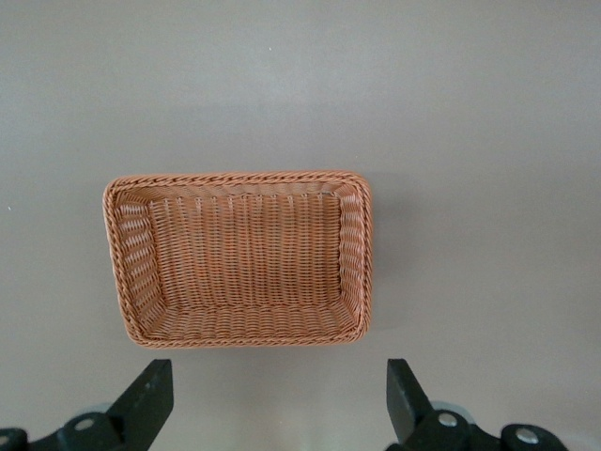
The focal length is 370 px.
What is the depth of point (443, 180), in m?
0.52
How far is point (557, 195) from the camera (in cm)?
52.8
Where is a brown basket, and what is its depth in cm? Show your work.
Pixel: (230, 258)
Endpoints: (113, 262), (371, 256)
Apparent size = sqrt((371 - 113)^2 + (262 - 256)^2) = 258 px
Real size: about 34.0 cm
Depth = focal length * real size / apparent size = 370 * 34.0 / 258 = 48.8 cm
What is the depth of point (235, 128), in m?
0.50
